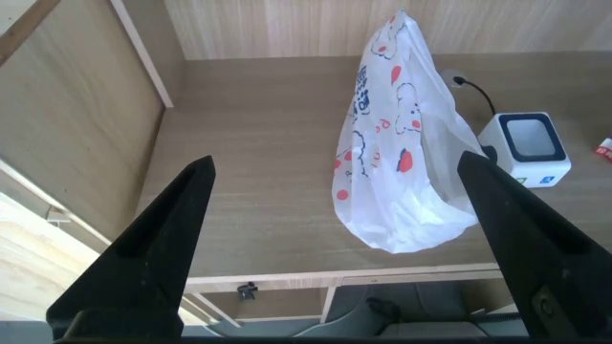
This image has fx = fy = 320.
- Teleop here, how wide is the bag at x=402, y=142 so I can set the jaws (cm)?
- 21.4cm
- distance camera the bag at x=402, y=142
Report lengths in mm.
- 390mm
